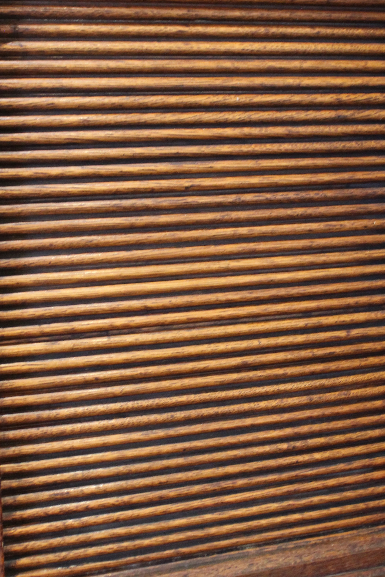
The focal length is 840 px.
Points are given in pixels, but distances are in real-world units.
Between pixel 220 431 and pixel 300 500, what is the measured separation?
145mm

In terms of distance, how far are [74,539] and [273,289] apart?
0.36 m

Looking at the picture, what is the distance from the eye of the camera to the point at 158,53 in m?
0.87

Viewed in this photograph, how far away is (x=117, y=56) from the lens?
87cm

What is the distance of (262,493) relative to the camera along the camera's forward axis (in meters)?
1.00

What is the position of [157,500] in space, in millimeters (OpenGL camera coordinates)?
(-40, -240, -948)

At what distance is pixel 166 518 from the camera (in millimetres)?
967

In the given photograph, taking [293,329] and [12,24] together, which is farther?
[293,329]

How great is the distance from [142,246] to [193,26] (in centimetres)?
24

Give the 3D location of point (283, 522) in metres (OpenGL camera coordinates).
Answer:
(0.11, -0.28, -1.01)

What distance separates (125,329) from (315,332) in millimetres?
236

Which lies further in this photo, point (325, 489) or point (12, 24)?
point (325, 489)

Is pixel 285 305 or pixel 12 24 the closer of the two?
pixel 12 24

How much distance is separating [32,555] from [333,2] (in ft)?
2.28

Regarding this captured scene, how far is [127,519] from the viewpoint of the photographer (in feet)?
3.07

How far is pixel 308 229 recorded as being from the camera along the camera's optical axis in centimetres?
97

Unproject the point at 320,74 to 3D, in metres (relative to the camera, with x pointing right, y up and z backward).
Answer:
(0.15, 0.24, -0.95)

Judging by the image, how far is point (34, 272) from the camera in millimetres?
866

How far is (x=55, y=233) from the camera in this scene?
0.87m

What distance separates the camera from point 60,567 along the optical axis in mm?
917

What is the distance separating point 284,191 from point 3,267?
1.07ft
